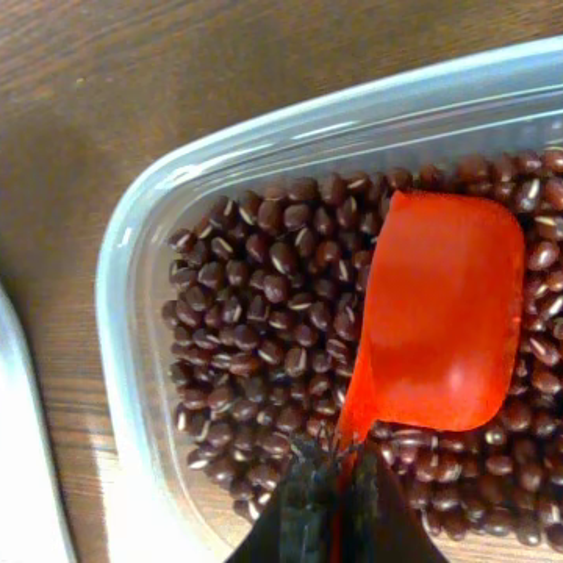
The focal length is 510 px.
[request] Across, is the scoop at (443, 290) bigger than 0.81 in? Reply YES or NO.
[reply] YES
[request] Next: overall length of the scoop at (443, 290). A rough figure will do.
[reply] 2 in
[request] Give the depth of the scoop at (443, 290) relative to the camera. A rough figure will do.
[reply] 4 in
